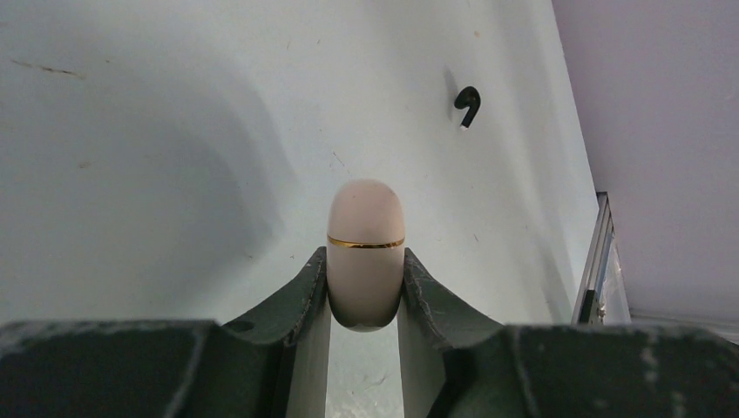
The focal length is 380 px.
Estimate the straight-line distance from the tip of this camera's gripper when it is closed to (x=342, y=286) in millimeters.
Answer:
49

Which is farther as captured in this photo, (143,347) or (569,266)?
(569,266)

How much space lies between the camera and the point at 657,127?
543 millimetres

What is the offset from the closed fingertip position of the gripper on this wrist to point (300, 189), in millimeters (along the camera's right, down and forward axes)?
(-30, -28, 14)

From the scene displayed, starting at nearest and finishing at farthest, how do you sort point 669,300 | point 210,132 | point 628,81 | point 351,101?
point 210,132 < point 351,101 < point 628,81 < point 669,300

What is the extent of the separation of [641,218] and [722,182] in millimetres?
118

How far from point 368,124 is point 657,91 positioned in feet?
1.72

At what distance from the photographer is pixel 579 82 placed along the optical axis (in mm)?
559

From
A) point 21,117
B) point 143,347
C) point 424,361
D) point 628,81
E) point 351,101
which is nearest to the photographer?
point 143,347

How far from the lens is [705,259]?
2.028 feet

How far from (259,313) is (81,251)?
0.06 metres

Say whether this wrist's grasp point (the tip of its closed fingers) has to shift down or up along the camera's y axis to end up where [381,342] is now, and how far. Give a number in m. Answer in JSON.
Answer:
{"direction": "down", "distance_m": 0.051}

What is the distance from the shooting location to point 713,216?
22.60 inches

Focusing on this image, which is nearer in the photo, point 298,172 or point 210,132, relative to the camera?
point 210,132

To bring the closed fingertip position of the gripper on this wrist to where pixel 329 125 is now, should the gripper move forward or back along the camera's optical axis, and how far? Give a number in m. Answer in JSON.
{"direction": "forward", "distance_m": 0.030}

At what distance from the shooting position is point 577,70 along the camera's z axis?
551mm

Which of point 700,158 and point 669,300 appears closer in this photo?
point 700,158

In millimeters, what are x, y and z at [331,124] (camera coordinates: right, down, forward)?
(-19, -41, 180)

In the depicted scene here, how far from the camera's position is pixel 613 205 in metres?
0.65

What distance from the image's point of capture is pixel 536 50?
16.47 inches

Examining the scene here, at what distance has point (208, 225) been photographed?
133mm

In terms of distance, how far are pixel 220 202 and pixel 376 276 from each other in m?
0.07

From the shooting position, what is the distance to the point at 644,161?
1.898ft

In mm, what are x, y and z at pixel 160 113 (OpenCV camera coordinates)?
(-70, -32, 123)

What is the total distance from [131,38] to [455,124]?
0.668 feet

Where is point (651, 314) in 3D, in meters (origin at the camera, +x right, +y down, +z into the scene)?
(0.550, 0.208, 0.732)
